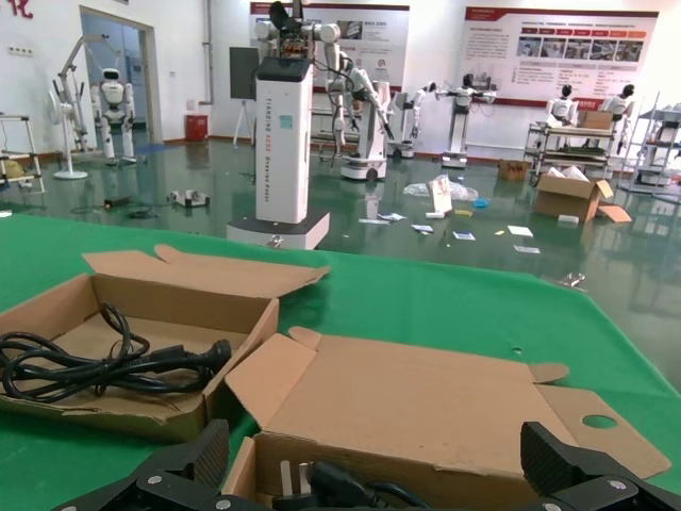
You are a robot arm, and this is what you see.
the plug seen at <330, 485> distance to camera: 0.254 m
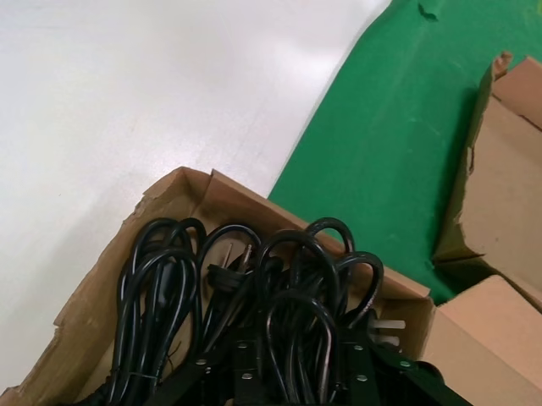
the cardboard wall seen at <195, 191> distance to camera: 0.243 m
